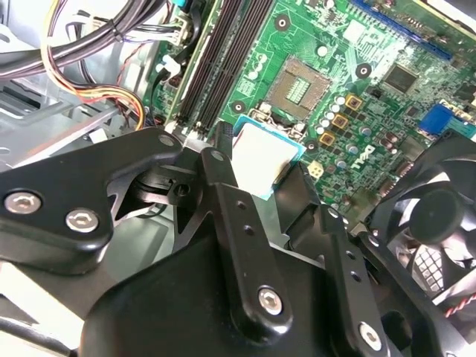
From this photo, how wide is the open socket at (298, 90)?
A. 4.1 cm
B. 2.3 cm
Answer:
A.
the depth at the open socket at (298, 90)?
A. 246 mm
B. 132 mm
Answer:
A.
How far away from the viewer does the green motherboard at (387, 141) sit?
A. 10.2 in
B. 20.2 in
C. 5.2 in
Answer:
A.
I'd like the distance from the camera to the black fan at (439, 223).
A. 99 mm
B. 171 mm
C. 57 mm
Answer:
B.
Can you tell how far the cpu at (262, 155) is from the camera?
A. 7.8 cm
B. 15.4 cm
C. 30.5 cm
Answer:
B.
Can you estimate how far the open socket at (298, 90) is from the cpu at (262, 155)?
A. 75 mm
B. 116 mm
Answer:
B.
